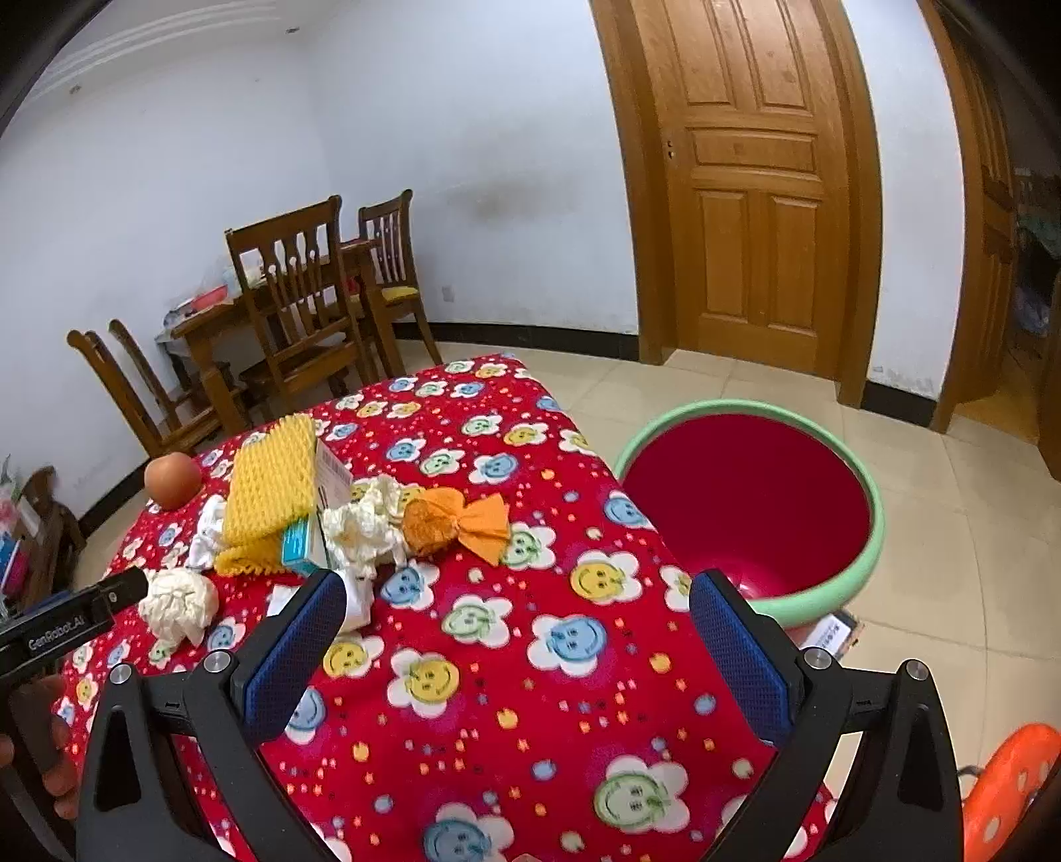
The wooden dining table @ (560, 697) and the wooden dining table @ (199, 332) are 132.8 centimetres apart.
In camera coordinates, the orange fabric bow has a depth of 24.1 centimetres.
